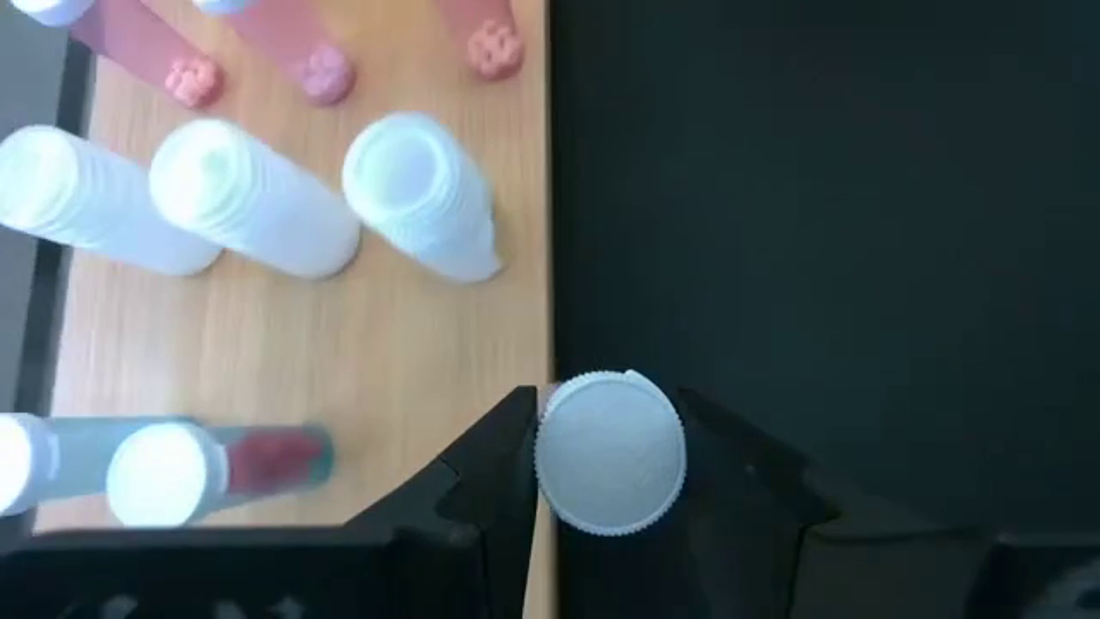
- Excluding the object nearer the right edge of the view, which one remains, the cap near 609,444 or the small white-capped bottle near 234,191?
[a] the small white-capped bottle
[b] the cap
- a
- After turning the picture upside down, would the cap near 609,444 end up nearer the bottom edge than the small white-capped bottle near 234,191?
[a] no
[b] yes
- a
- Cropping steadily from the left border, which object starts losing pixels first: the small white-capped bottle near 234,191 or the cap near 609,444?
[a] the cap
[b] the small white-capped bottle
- b
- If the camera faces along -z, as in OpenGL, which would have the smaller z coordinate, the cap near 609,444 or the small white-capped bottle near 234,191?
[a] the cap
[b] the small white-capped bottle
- b
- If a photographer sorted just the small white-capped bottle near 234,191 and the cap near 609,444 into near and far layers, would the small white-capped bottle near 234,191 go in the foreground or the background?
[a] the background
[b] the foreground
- a
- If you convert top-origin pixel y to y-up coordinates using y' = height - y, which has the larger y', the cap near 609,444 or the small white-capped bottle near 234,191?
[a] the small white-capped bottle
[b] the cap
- a
